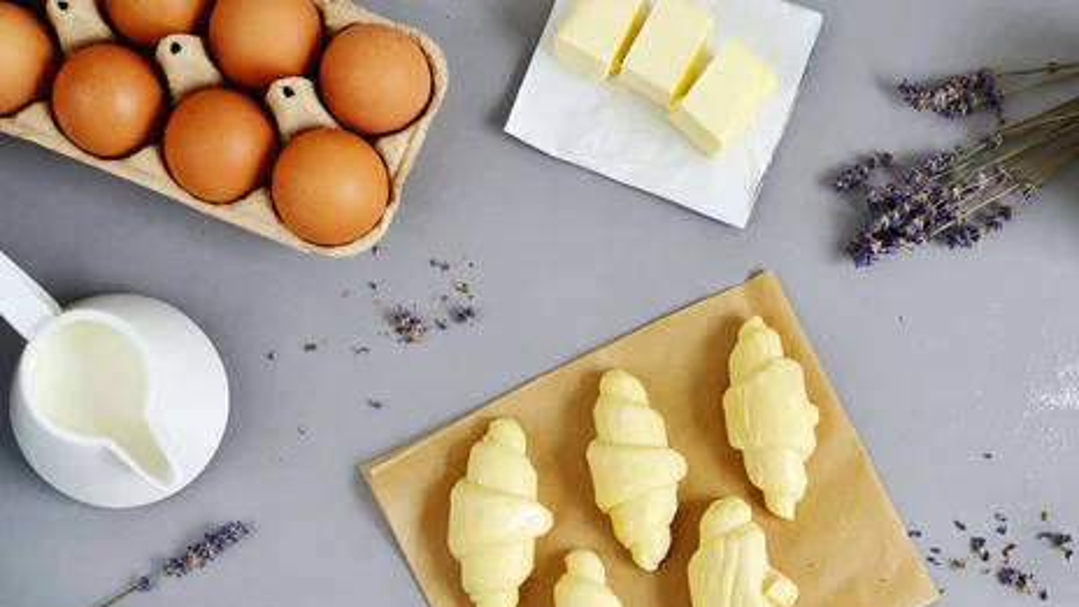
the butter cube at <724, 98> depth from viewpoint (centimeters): 74.9
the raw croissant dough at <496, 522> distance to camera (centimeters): 74.2
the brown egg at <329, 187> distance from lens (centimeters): 69.6
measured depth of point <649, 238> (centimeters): 77.8
